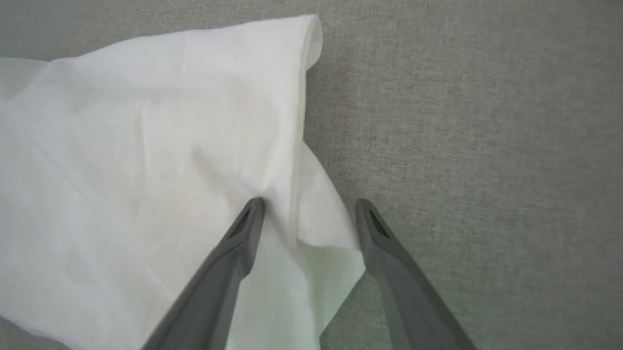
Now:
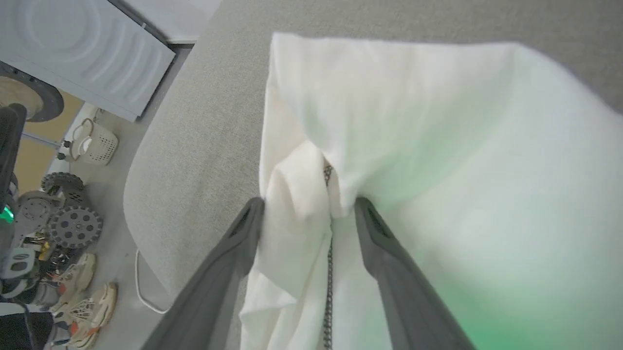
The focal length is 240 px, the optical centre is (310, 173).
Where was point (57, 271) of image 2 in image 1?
out of view
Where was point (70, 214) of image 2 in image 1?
out of view
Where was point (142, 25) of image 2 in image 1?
out of view
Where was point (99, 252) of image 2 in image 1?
out of view
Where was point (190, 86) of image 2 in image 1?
out of view
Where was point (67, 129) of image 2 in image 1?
out of view
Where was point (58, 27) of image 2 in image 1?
out of view
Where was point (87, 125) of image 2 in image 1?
out of view
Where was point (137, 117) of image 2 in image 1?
out of view
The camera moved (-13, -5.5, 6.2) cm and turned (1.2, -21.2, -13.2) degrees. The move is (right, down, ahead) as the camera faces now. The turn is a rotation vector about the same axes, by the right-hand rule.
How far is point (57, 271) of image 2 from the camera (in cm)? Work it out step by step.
In image 1: out of view, so can't triangulate
Estimated depth ≈ 107.9 cm
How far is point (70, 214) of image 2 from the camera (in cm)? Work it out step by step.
In image 1: out of view, so can't triangulate
Estimated depth ≈ 101.5 cm
